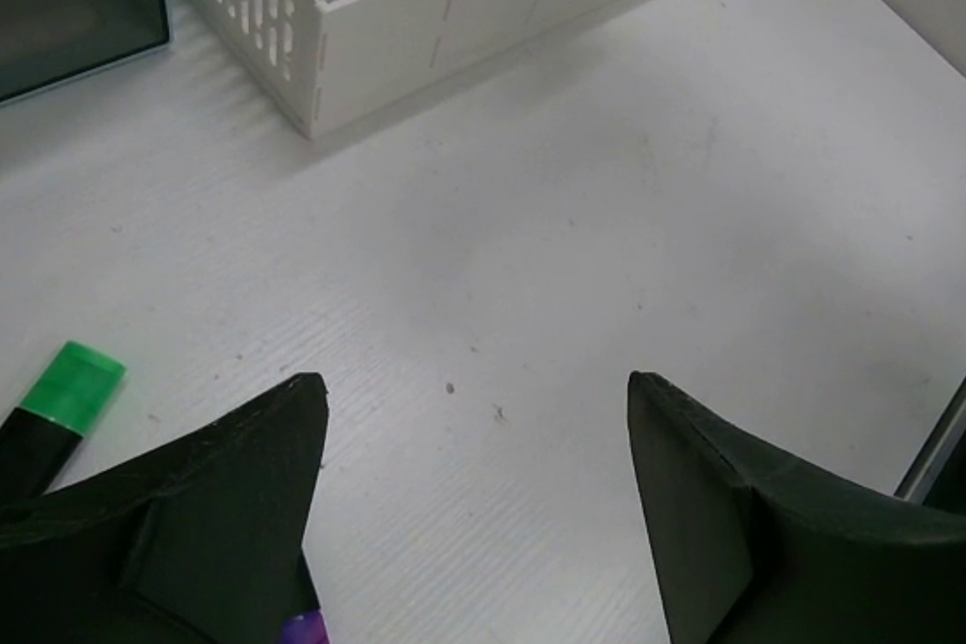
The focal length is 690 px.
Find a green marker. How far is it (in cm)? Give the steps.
Pixel: (60, 408)
Opposite edges: (2, 427), (60, 470)
Size in the image = √((60 - 2)² + (470 - 427)²) = 72 px
Physical size ≈ 2.7 cm
Depth = focal length × physical size / size in the image = 690 × 2.7 / 72 = 25.9 cm
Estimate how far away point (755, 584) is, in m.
0.074
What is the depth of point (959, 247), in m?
0.503
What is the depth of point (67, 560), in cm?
6.2
